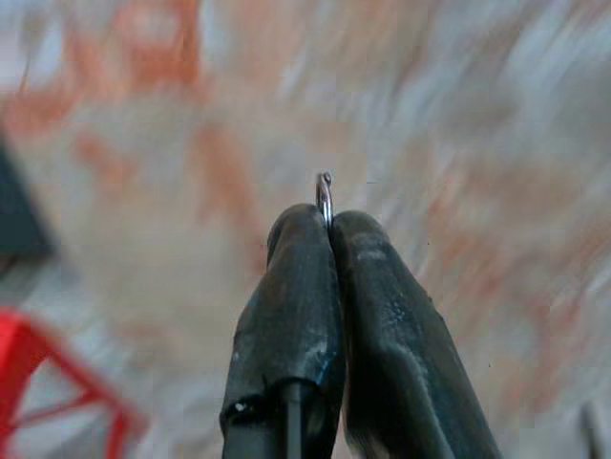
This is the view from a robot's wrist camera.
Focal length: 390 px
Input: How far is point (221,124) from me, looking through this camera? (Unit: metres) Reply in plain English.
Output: The range from the camera to point (221,124) is 0.232 m.
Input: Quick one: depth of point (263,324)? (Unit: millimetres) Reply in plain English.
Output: Point (263,324) lies at roughly 58 mm from the camera.
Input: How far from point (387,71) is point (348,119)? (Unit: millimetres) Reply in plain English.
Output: Measured in 3D, the distance from point (348,119) to point (387,71) is 37 mm.
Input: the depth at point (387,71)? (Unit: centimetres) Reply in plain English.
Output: The distance from the camera to point (387,71) is 24.0 cm.
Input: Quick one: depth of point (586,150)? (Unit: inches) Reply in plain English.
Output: Point (586,150) lies at roughly 12.3 in from the camera.
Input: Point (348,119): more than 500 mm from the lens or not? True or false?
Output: false
